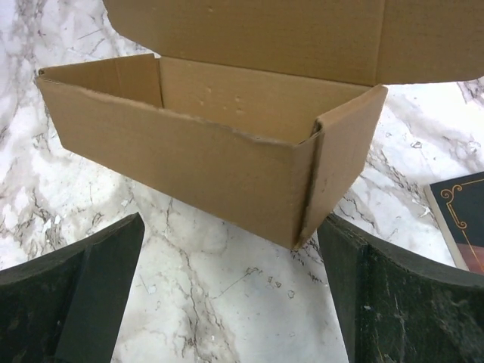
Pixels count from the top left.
Which border of the frame, left or right, lies nearest the dark book?
Answer: right
Gripper shoves the dark book sideways, camera view: which way does it go, right or left?
Answer: right
